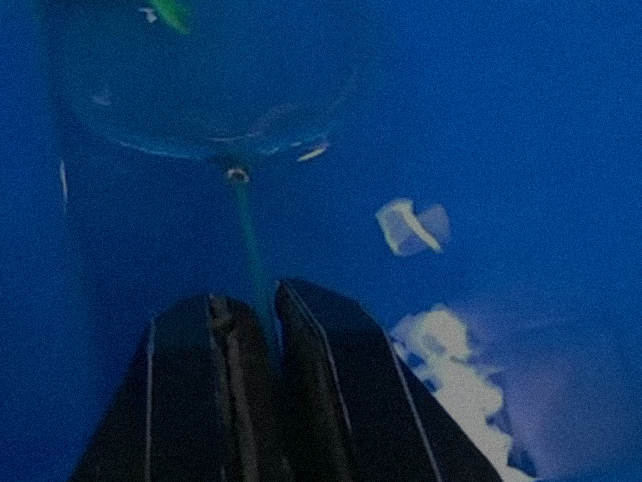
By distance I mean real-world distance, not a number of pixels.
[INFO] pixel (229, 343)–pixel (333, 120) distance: 8.7 centimeters.
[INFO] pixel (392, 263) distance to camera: 15.2 centimeters.
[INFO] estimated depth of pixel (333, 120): 15.6 centimeters.
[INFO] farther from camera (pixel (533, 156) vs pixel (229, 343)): Pixel (533, 156).
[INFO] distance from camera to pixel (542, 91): 16.8 centimeters.
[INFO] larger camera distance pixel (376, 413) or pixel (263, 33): Pixel (263, 33).
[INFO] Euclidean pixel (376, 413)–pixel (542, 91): 11.9 centimeters.
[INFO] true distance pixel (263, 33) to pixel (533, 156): 6.1 centimeters.
